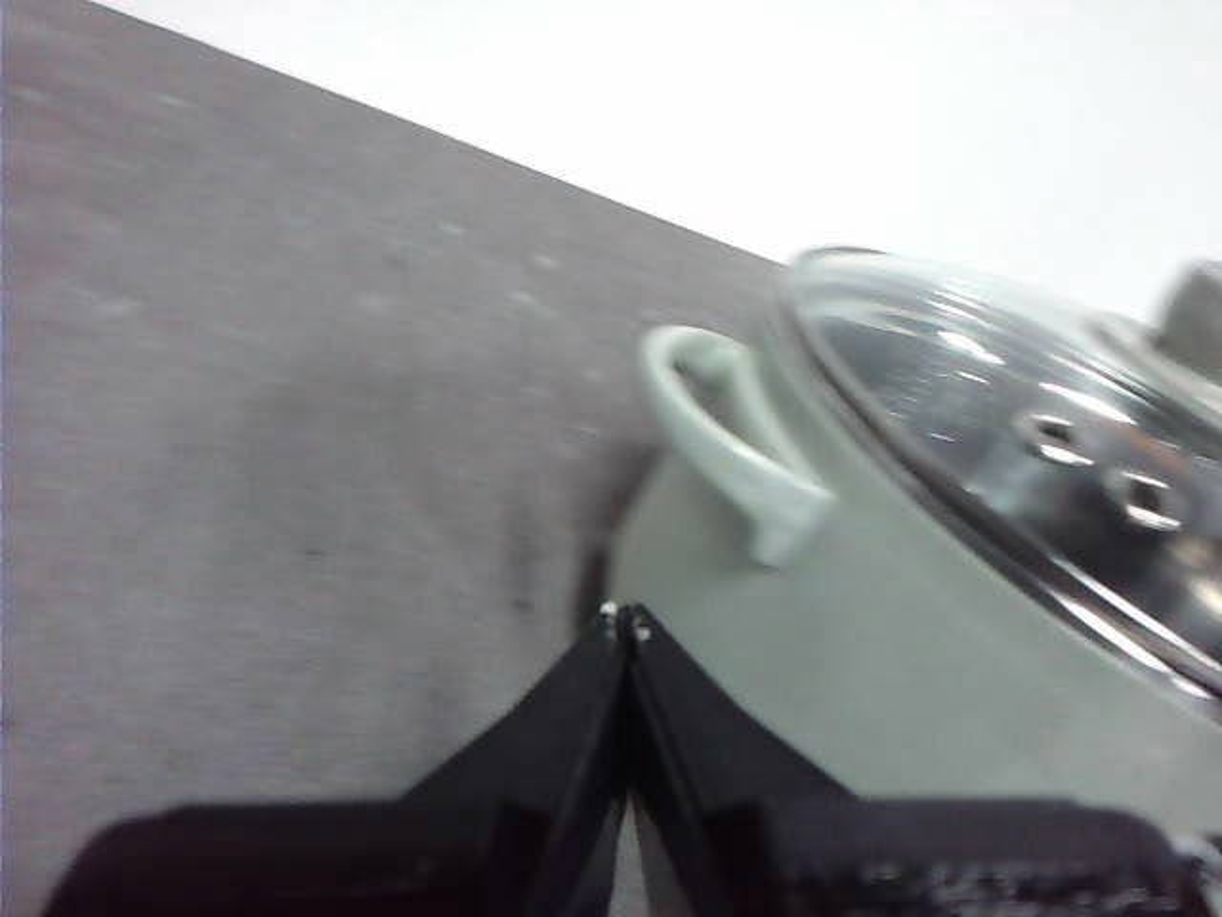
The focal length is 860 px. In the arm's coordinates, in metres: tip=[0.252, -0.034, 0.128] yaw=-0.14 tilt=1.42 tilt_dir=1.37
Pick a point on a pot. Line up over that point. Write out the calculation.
Pot: at (898, 652)
Spot straight below the gripper: below the image
Gap right in the image ≈ 0.073 m
Gap up in the image ≈ 0.047 m
Image right, in the arm's axes = (cos(yaw), sin(yaw)) = (cos(-0.14), sin(-0.14)) = (0.990, -0.140)
Image up, in the arm's axes = (-sin(yaw), cos(yaw)) = (0.140, 0.990)
Move = gap right × image right + gap up × image up = 0.073 × (0.990, -0.140) + 0.047 × (0.140, 0.990) = (0.079, 0.036) m
New position = tip + move = (0.252, -0.034) + (0.079, 0.036) = (0.331, 0.002) m
Length of the move = √(0.079² + 0.036²) = 0.087 m
Lined up before the move (within 0.02 m)? 0.087 ≥ 0.02, so no
